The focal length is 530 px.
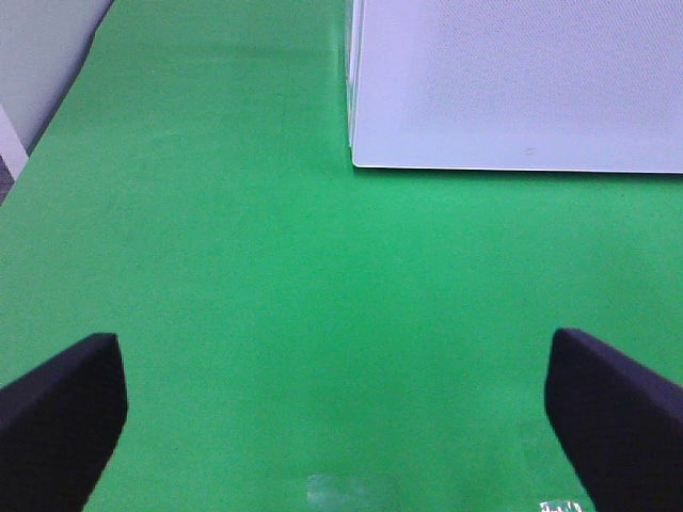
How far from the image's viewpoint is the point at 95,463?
0.107 metres

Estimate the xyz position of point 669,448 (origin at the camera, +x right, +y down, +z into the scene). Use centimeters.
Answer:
(5.1, 3.3, 8.2)

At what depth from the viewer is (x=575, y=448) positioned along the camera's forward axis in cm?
11.3

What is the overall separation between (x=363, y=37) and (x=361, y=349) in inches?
10.09

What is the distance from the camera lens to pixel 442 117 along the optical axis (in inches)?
19.82

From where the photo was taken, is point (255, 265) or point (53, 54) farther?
point (53, 54)

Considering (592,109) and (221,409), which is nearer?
(221,409)

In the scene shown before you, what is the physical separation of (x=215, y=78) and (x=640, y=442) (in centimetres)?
68.8

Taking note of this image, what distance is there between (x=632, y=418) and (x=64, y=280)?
0.472 metres

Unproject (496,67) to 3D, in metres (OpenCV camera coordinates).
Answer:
(0.138, -0.145, 0.467)

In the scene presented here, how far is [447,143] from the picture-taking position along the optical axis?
52.5 cm

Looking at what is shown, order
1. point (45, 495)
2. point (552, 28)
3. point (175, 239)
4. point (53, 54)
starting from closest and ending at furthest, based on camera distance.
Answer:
point (45, 495)
point (552, 28)
point (175, 239)
point (53, 54)

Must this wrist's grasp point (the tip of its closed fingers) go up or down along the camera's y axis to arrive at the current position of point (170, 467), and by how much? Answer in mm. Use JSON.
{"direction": "down", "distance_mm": 124}

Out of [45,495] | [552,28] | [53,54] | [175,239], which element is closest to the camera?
[45,495]

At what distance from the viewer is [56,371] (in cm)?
9.6

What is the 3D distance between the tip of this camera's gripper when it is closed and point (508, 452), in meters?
0.286

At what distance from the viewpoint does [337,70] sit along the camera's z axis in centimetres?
71.0

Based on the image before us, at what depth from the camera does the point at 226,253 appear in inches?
19.04

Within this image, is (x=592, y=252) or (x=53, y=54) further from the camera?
(x=53, y=54)

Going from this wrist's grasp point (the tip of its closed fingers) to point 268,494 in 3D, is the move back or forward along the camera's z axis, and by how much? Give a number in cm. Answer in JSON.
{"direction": "forward", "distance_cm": 21.9}

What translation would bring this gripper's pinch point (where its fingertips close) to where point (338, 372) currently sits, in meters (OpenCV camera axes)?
(0.000, 0.074, 0.277)

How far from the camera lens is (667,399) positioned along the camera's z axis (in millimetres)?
87

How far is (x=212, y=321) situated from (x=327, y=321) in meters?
0.093

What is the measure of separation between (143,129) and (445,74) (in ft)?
1.172

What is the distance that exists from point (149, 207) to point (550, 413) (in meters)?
0.477

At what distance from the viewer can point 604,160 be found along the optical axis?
0.538m

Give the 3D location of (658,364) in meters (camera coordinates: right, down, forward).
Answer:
(0.240, 0.099, 0.400)
